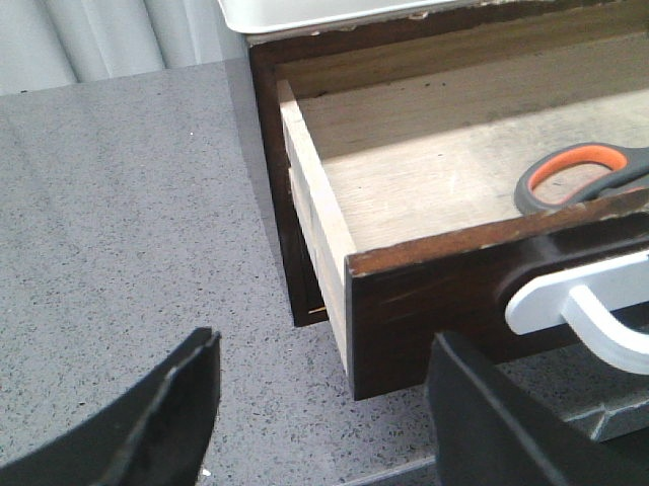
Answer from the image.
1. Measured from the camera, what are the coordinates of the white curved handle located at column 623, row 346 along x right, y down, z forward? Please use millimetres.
[93, 39, 158]
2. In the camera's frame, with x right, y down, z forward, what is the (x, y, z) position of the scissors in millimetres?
[160, -32, 268]
